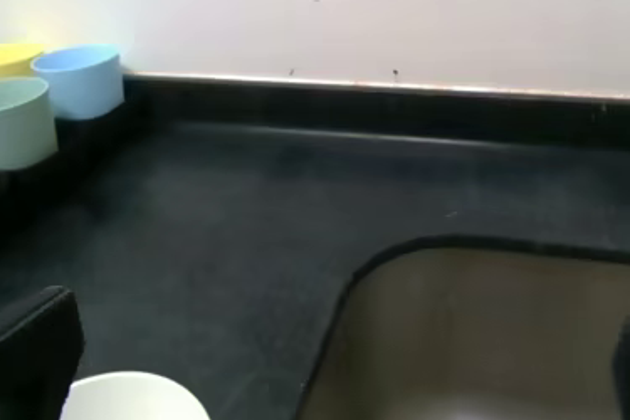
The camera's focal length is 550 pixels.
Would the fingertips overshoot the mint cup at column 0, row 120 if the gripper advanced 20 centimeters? no
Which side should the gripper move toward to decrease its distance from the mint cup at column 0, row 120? left
